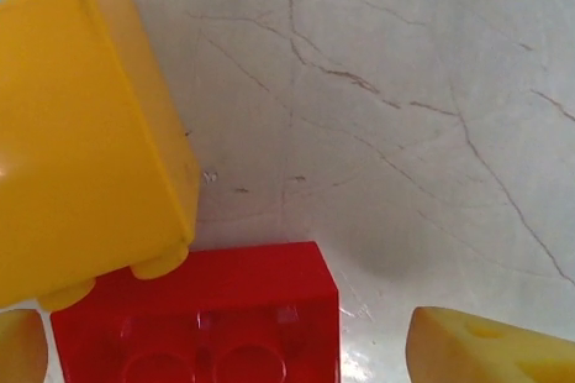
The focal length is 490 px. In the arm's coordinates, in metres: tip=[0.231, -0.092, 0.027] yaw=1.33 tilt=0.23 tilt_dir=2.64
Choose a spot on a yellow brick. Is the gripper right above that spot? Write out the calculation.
Yellow brick: at (32, 132)
Going straight down, the gripper lands at: (225, 335)
Error right in the picture ~ -0.026 m
Error up in the picture ~ 0.044 m
Picture right, in the arm's axes = (cos(yaw), sin(yaw)) = (cos(1.33), sin(1.33)) = (0.238, 0.971)
Picture up, in the arm's axes = (-sin(yaw), cos(yaw)) = (-0.971, 0.238)
Move = error right * picture right + error up * picture up = -0.026 * (0.238, 0.971) + 0.044 * (-0.971, 0.238) = (-0.049, -0.015) m
New position = tip + move = (0.231, -0.092) + (-0.049, -0.015) = (0.182, -0.107) m
Length of the move = sqrt((-0.049)**2 + (-0.015)**2) = 0.051 m
Lined up (within 0.02 m)? 0.051 >= 0.02, so no
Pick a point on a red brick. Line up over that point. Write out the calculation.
Red brick: at (205, 342)
Going straight down, the gripper lands at: (225, 335)
Error right in the picture ~ -0.004 m
Error up in the picture ~ 0.003 m
Picture right, in the arm's axes = (cos(yaw), sin(yaw)) = (cos(1.33), sin(1.33)) = (0.238, 0.971)
Picture up, in the arm's axes = (-sin(yaw), cos(yaw)) = (-0.971, 0.238)
Move = error right * picture right + error up * picture up = -0.004 * (0.238, 0.971) + 0.003 * (-0.971, 0.238) = (-0.004, -0.003) m
New position = tip + move = (0.231, -0.092) + (-0.004, -0.003) = (0.227, -0.095) m
Length of the move = sqrt((-0.004)**2 + (-0.003)**2) = 0.005 m
Lined up before the move (within 0.02 m)? 0.005 < 0.02, so yes
